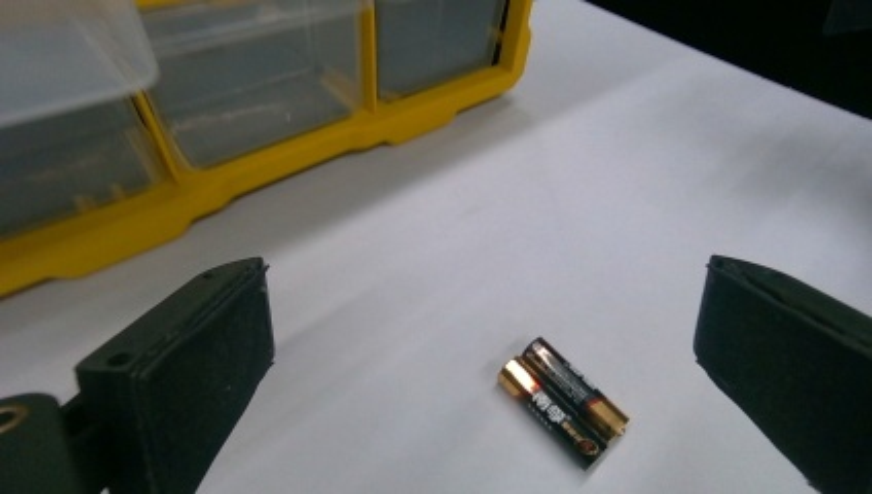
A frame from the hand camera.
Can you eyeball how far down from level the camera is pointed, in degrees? 48 degrees
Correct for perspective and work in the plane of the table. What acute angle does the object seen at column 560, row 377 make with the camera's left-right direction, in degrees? 50 degrees
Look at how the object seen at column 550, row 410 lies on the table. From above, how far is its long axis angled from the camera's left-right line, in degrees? 50 degrees
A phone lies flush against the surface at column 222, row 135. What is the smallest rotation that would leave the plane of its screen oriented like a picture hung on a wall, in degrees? 3 degrees
